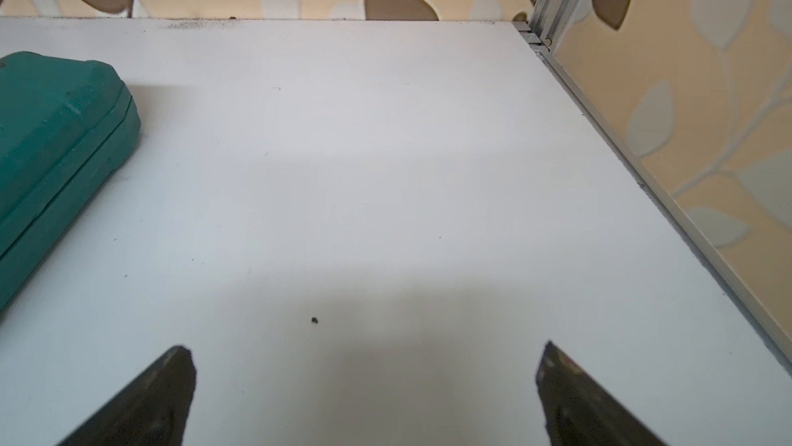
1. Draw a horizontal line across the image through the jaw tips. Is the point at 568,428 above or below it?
Below
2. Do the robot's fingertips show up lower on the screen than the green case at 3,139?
Yes
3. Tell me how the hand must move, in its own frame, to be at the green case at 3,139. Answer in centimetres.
Left: 18.4 cm; up: 2.9 cm; forward: 9.5 cm
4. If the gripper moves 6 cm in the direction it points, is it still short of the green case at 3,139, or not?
Yes
